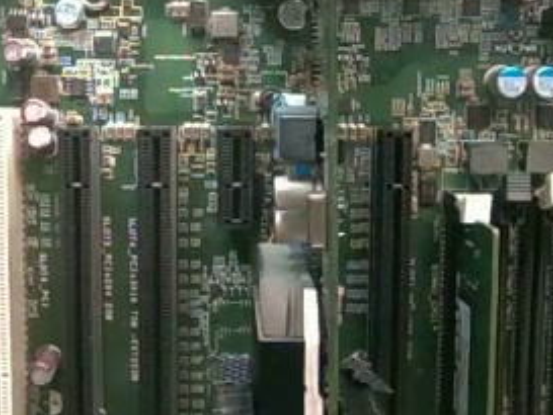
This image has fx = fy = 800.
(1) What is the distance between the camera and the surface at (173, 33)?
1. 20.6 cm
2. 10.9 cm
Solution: 1.
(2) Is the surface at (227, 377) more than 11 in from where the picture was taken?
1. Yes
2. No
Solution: 2.
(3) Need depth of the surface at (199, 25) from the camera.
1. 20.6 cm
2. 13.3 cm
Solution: 1.
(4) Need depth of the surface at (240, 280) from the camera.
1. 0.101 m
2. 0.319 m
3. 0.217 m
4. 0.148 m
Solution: 3.
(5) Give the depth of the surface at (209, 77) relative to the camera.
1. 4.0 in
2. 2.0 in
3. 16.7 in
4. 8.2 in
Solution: 4.
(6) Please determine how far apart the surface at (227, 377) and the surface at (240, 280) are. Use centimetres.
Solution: 2.6 cm
